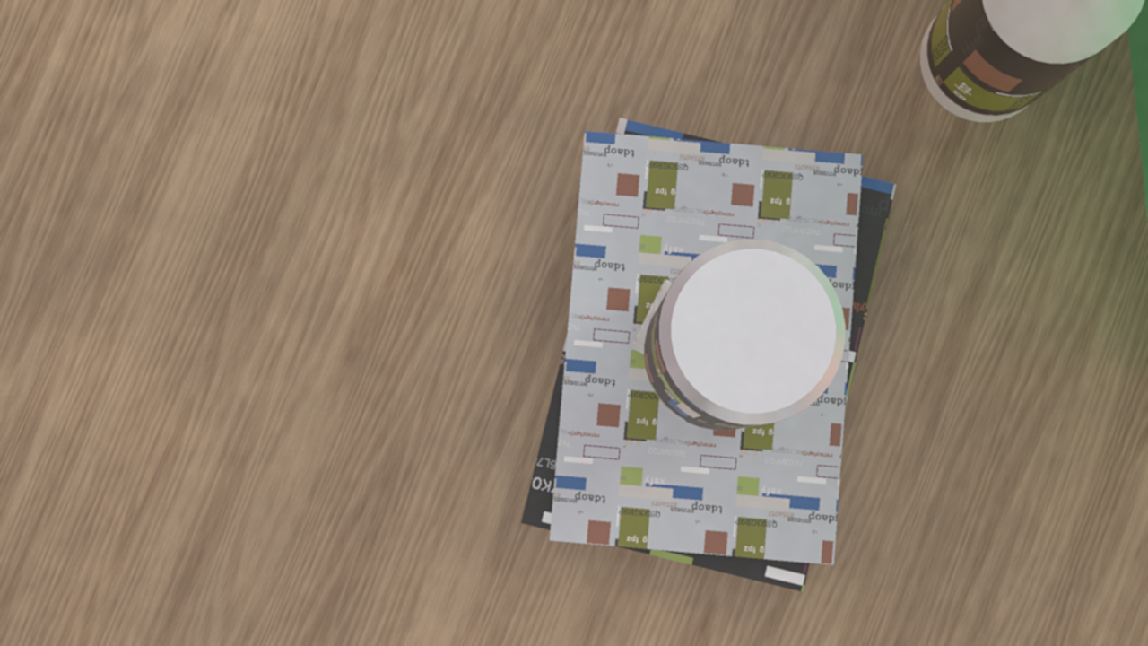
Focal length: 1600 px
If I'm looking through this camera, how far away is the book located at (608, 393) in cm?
71.3 cm

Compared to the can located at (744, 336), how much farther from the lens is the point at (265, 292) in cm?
18.8 cm

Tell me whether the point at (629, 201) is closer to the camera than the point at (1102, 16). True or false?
false

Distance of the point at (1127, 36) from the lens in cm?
76.1 cm

